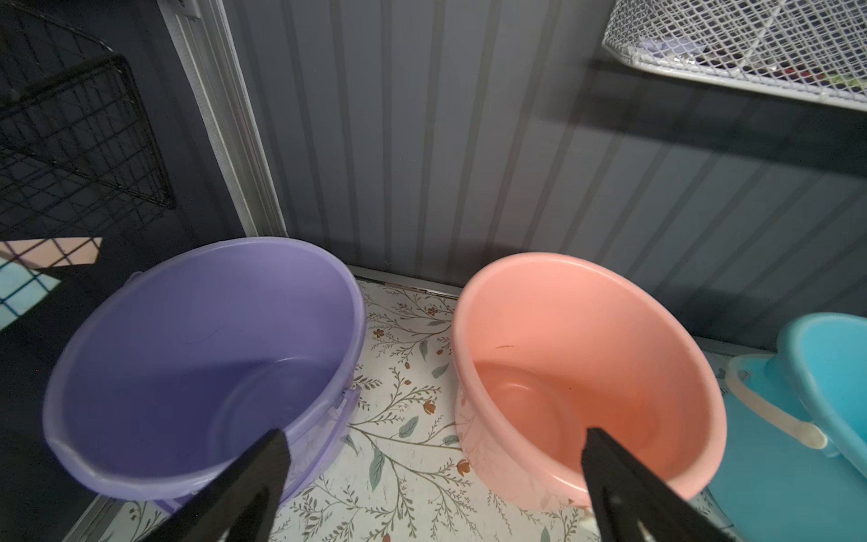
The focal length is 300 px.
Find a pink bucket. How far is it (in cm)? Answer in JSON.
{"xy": [573, 354], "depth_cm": 37.6}
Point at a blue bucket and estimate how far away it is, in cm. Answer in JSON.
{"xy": [790, 480], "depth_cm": 27.3}
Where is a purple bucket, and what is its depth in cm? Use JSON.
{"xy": [218, 352], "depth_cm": 34.0}
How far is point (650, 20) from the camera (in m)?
0.210
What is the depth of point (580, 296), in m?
0.337
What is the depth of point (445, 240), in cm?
49.7
